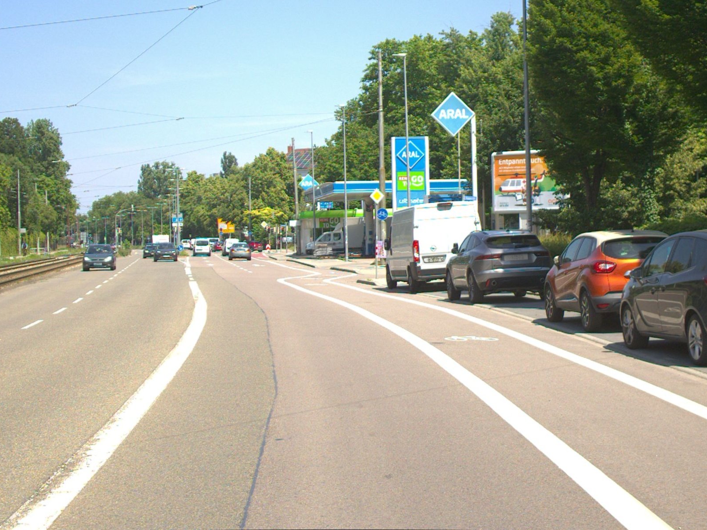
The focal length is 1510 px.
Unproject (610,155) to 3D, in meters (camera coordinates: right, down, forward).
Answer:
(7.35, -3.11, 43.36)

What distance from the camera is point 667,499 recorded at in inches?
362

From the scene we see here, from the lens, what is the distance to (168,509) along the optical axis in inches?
332

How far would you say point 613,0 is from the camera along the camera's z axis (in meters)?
37.1

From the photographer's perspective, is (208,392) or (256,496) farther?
(208,392)

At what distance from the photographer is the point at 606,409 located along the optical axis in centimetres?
1392

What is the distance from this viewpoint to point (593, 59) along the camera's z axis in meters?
36.5

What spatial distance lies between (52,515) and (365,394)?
686cm

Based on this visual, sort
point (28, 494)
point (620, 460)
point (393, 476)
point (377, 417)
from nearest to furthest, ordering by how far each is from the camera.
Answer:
point (28, 494) < point (393, 476) < point (620, 460) < point (377, 417)

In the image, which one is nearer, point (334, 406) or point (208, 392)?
point (334, 406)

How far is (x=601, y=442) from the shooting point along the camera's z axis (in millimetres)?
11582

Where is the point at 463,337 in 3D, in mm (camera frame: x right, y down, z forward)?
(1706, 1119, 23590)

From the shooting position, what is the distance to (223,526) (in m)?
7.94

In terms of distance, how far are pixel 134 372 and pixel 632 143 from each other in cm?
2321

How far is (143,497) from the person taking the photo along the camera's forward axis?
8731mm

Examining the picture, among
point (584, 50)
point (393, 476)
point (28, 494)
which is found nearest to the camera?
point (28, 494)

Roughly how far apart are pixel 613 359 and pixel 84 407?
8.65 meters

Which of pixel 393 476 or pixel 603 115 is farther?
pixel 603 115

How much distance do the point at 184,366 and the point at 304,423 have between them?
17.5 ft

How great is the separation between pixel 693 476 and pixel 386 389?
5.49 metres

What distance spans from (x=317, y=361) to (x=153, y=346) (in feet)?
11.3

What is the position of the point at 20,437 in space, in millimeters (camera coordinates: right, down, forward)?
(-2527, 1301, 11476)

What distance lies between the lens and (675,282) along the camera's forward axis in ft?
62.4
